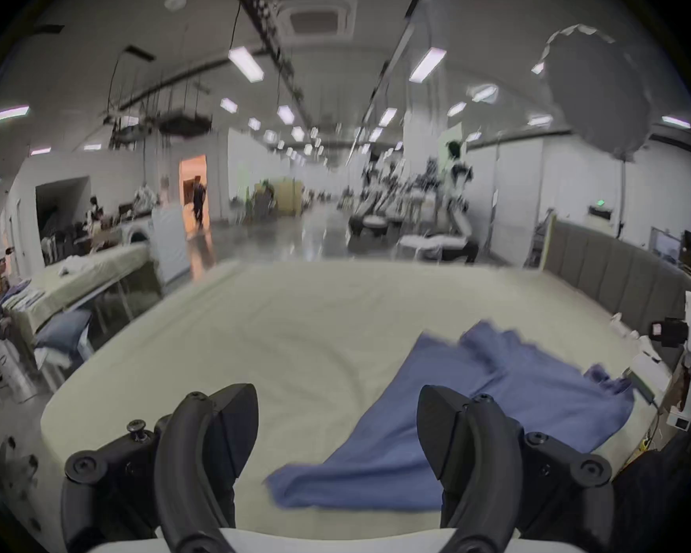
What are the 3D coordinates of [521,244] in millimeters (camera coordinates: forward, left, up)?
(2468, -2430, 470)

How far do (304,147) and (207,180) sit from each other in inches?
143.63

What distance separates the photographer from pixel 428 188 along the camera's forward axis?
8.878ft

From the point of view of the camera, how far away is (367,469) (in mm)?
225

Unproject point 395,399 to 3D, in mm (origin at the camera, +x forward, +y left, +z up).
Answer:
(346, -90, -213)

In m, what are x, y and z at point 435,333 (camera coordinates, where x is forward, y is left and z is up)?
(0.540, -0.235, -0.146)

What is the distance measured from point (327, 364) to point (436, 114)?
7056 mm

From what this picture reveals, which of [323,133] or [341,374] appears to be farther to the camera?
[323,133]

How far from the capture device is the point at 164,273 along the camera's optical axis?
6.302 feet

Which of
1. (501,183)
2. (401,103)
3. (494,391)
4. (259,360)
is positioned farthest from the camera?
(401,103)

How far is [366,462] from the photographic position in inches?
9.28

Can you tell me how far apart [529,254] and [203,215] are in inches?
333.39

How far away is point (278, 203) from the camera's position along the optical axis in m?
7.578

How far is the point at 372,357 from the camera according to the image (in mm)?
455

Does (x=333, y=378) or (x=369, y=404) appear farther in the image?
(x=333, y=378)

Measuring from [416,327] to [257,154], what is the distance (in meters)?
8.963

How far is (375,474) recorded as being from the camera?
218 mm

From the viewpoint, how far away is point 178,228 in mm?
2150

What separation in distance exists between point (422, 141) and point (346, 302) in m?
6.382

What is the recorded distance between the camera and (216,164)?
5.866 meters

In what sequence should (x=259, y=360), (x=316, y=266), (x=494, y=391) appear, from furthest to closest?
(x=316, y=266) → (x=259, y=360) → (x=494, y=391)

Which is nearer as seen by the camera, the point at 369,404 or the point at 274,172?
the point at 369,404

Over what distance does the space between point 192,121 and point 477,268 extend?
24.569ft
